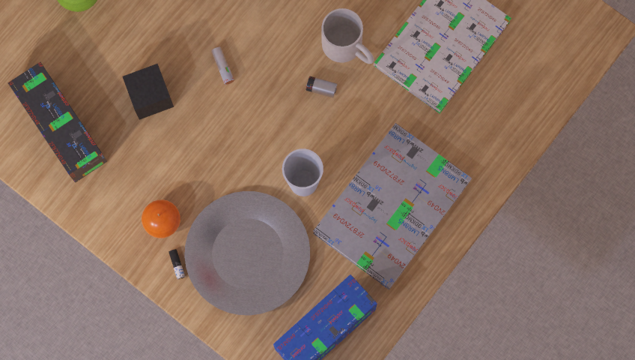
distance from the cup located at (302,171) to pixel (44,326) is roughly 1.00 metres
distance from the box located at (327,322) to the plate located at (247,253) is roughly 0.21 metres
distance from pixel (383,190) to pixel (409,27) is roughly 0.29 metres
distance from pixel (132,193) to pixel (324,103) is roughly 0.37 metres
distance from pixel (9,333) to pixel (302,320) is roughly 1.10 metres
